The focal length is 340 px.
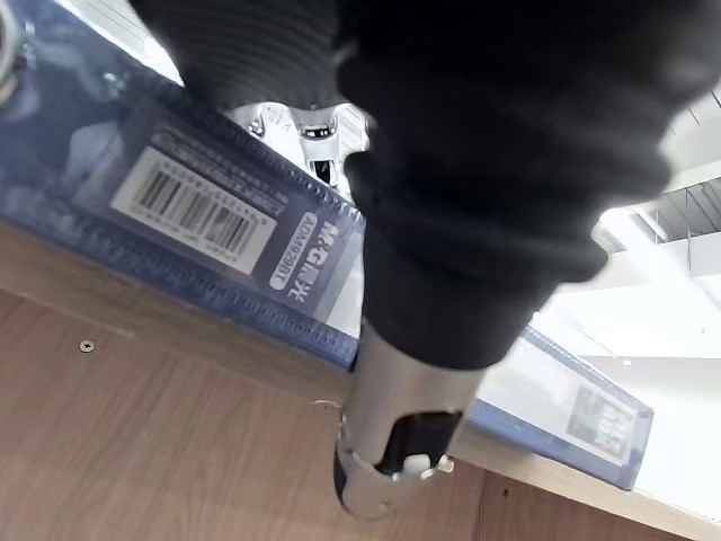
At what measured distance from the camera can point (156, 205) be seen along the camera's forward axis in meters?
0.089

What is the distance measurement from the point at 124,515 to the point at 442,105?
0.347 m

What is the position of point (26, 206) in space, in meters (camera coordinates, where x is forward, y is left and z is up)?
(0.083, 0.084, 0.018)

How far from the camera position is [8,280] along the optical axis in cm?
8.8

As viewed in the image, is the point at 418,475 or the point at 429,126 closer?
the point at 429,126

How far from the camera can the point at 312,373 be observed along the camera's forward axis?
0.112 metres

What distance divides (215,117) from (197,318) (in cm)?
5.4

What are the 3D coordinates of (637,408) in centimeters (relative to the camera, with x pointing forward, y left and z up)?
(17.2, -13.5, -6.5)

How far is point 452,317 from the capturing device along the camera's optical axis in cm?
6.4

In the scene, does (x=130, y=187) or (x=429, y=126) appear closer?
(x=429, y=126)

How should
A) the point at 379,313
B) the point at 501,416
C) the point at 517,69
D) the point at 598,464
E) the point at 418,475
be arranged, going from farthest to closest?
the point at 598,464
the point at 501,416
the point at 418,475
the point at 379,313
the point at 517,69

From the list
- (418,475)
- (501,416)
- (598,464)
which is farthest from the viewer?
(598,464)

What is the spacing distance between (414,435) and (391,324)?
3.0 centimetres

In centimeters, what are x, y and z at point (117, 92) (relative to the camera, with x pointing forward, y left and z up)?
(8.1, 6.0, 4.4)

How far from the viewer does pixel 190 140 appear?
87 millimetres

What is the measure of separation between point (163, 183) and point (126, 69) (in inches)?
1.05

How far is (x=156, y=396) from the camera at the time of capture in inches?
10.39

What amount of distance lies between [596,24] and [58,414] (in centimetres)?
33.9

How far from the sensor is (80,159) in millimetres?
85

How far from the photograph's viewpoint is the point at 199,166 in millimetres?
90

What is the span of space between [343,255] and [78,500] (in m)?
0.296

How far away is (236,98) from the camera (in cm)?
8.2

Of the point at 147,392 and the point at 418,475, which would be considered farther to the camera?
the point at 147,392
